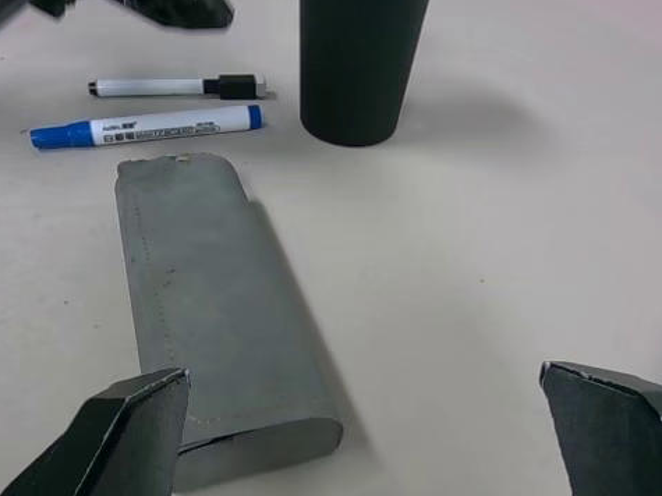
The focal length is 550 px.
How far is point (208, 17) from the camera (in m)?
0.253
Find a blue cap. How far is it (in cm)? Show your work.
Position in the image: (75, 134)
Opposite edges: (33, 142), (90, 132)
Size in pixels = √((90 - 33)² + (142 - 132)²) = 58 px
Physical size ≈ 3.0 cm
Distance = focal length · physical size / size in pixels = 550 · 3.0 / 58 = 28.4 cm
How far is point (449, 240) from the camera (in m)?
0.264
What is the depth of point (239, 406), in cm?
16.5
